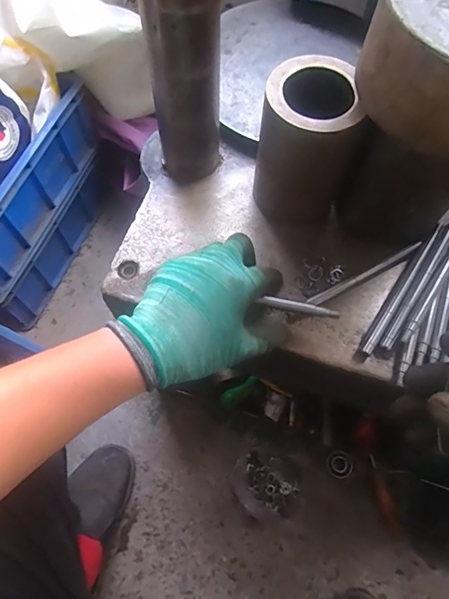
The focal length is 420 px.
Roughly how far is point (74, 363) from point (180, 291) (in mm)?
98

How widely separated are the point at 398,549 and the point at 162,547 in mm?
400

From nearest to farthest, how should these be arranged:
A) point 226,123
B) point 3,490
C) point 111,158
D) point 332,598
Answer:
point 3,490, point 226,123, point 332,598, point 111,158

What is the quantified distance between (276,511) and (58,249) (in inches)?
25.54

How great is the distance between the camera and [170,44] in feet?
1.076

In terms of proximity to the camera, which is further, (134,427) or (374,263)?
(134,427)

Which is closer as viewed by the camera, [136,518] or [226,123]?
[226,123]

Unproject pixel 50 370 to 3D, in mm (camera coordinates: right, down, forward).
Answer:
(-129, 53, 310)

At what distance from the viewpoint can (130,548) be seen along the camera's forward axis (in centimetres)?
70.7

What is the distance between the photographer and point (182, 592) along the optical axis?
2.244ft

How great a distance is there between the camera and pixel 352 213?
17.05 inches

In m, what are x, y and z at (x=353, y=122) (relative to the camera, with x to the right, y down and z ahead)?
(0.104, -0.143, 0.337)

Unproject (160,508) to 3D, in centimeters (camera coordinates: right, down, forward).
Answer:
(-11.3, 36.7, 73.3)

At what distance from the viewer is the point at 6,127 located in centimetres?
70.2

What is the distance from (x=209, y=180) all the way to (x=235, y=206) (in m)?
0.046

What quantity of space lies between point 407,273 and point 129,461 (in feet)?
1.863

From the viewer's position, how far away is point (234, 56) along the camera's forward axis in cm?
52.8

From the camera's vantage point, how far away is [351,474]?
2.452ft

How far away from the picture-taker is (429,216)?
16.25 inches

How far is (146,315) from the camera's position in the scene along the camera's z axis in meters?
0.338

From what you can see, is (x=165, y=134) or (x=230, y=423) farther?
(x=230, y=423)

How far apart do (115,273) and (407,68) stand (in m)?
0.303

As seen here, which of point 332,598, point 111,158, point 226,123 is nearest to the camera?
point 226,123
